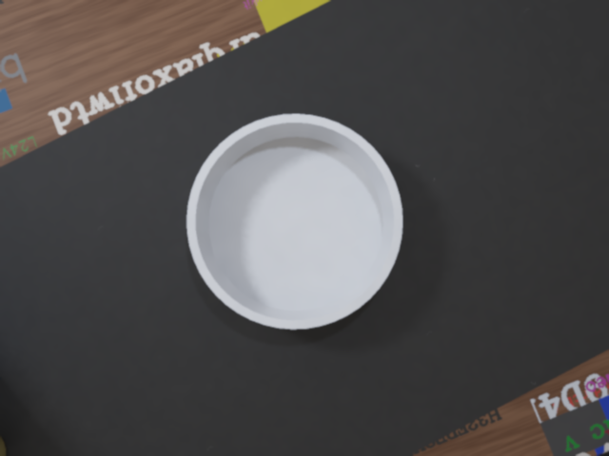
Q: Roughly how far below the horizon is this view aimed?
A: 87°
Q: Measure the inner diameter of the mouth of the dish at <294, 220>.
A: 0.117 m
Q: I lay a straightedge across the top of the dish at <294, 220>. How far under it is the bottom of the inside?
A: 0.028 m
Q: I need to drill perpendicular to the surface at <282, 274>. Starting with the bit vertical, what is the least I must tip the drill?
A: 0°
